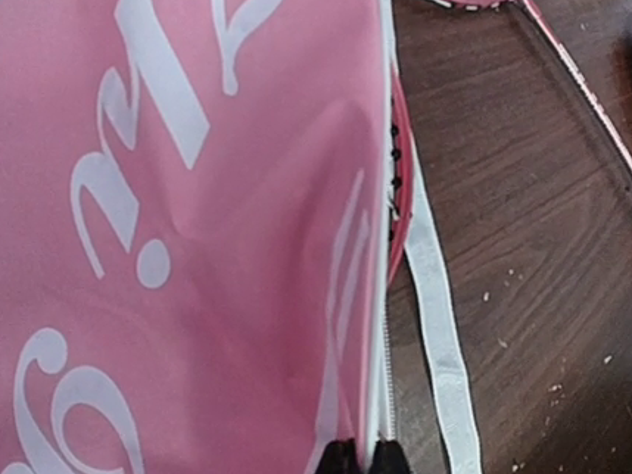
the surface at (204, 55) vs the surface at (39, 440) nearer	the surface at (39, 440)
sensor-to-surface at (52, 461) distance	4.6 inches
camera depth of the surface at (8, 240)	4.8 inches
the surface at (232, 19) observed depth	6.0 inches
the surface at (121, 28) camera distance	5.3 inches
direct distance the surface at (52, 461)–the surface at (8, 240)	2.5 inches
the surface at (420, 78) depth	8.3 inches
